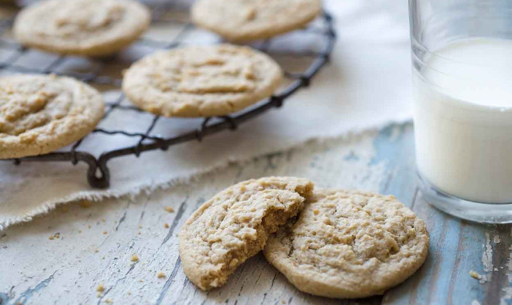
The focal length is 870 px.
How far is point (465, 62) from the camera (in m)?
0.390
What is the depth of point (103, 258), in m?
0.407
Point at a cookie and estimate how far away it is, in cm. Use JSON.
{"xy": [349, 244], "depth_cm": 38.2}
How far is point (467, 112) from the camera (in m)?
0.384
